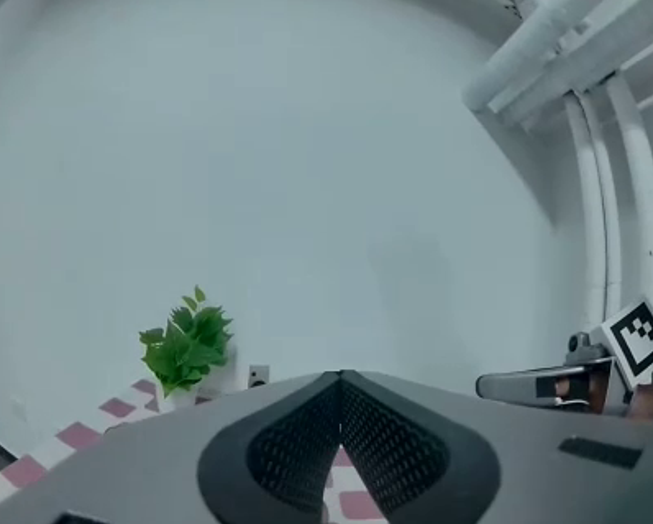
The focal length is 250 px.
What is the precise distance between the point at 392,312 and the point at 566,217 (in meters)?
1.074

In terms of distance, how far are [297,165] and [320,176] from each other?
0.265 ft

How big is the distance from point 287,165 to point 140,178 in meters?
0.480

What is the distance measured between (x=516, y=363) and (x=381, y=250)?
2.421 feet

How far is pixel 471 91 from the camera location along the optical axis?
83.0cm

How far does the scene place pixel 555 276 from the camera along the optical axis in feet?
2.871

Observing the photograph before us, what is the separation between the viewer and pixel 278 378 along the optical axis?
68.5 cm

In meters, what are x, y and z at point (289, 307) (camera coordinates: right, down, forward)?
(-0.107, 0.133, 0.706)

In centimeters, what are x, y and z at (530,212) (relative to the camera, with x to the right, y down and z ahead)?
(88.7, -21.1, 87.7)

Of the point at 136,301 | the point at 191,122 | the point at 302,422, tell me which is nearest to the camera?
the point at 302,422

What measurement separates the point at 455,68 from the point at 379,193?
0.818 metres

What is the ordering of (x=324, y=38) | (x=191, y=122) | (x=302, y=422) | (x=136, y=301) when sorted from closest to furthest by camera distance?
(x=302, y=422)
(x=136, y=301)
(x=191, y=122)
(x=324, y=38)

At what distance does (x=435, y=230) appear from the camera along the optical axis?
793 millimetres

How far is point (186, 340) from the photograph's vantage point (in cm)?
50.7

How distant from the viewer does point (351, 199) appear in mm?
758

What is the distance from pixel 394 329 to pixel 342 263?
0.866 ft

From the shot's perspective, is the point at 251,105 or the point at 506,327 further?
the point at 506,327

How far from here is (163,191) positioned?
0.675 meters

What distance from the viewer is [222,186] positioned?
0.704 m

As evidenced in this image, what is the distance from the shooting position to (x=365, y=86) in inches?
31.68

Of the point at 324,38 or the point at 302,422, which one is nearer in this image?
the point at 302,422

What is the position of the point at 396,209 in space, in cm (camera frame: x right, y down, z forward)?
(22.6, -17.1, 77.7)

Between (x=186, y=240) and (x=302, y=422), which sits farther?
(x=186, y=240)
